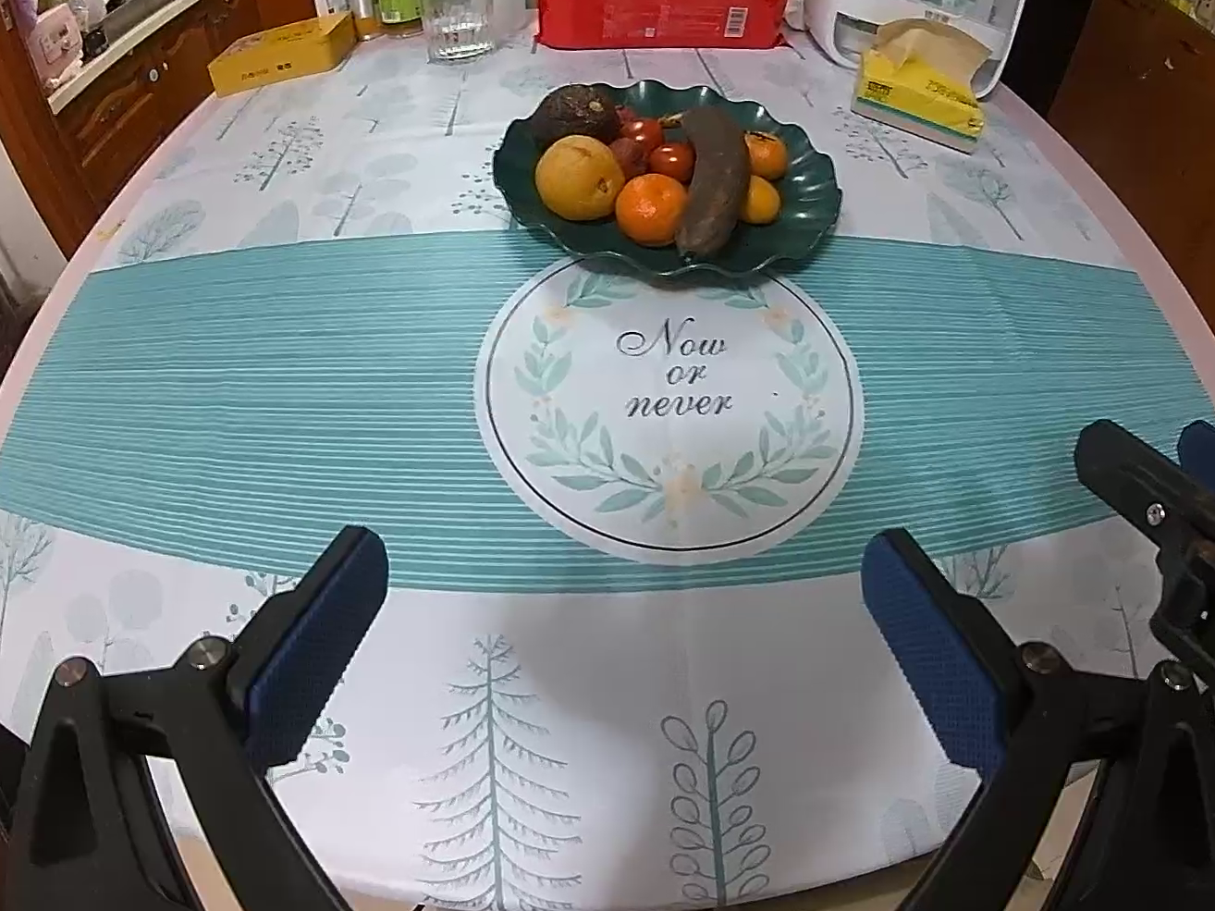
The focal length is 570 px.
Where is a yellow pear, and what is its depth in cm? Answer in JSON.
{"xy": [578, 177], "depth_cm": 32.2}
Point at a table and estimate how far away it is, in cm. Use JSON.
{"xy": [160, 412], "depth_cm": 26.1}
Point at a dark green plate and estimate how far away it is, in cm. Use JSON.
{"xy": [807, 209], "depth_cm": 36.0}
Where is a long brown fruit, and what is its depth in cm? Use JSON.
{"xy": [715, 178], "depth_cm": 30.8}
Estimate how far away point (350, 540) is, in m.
0.098
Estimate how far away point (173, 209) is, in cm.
38.3
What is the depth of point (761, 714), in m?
0.192
